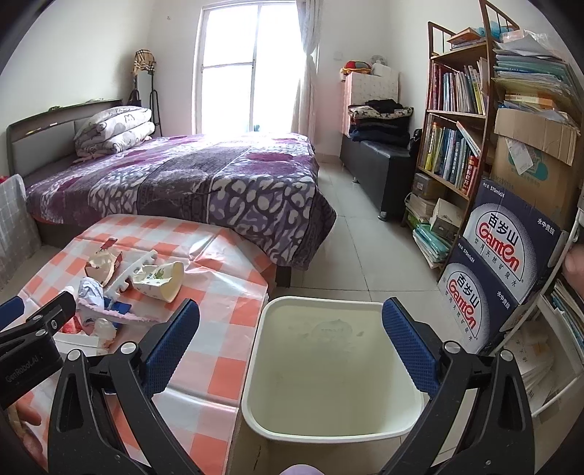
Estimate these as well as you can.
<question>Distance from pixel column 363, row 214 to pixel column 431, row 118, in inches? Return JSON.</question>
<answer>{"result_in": 27.4}</answer>
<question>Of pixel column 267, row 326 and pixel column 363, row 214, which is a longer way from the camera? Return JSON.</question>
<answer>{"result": "pixel column 363, row 214"}</answer>
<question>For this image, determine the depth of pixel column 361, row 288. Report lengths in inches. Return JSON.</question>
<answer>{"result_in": 29.8}</answer>
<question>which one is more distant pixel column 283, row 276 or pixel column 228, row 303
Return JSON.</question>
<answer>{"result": "pixel column 283, row 276"}</answer>
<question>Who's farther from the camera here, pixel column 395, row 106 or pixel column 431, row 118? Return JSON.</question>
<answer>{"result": "pixel column 395, row 106"}</answer>
